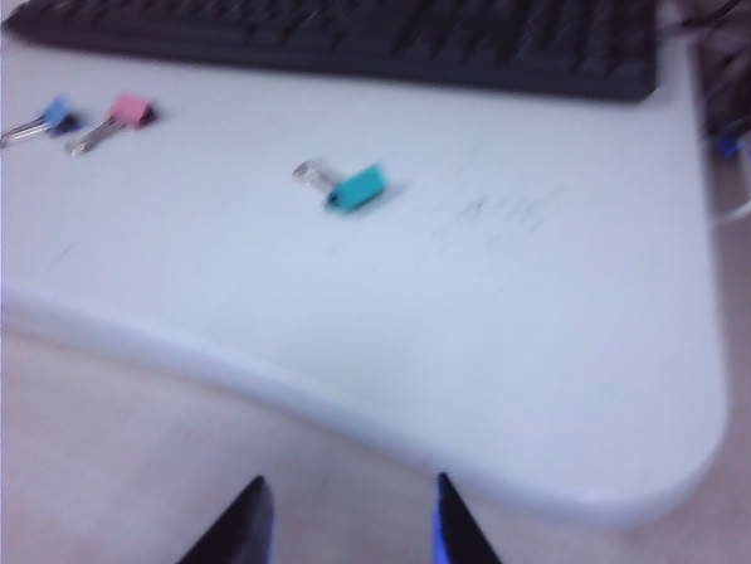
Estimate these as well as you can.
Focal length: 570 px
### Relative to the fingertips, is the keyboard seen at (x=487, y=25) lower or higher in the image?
higher

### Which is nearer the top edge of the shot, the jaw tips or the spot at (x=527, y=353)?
the spot at (x=527, y=353)

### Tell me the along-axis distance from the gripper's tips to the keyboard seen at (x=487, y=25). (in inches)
12.6

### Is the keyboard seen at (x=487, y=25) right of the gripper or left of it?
right

